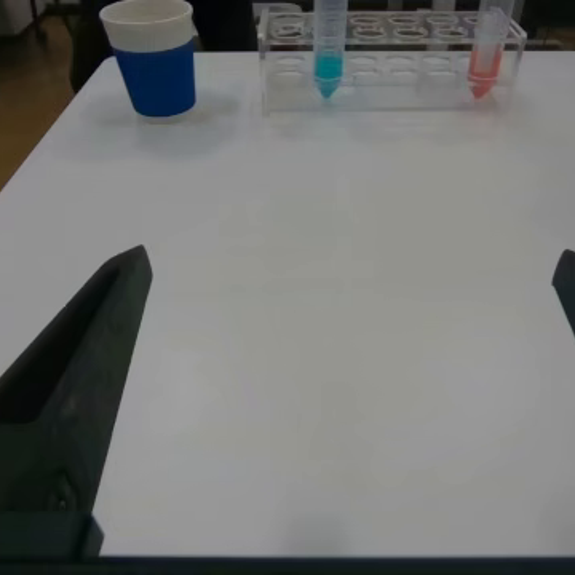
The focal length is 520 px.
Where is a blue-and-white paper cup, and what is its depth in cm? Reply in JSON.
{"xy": [149, 24], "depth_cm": 41.0}
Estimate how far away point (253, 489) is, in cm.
23.0
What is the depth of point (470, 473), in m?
0.23
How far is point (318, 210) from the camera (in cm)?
38.1
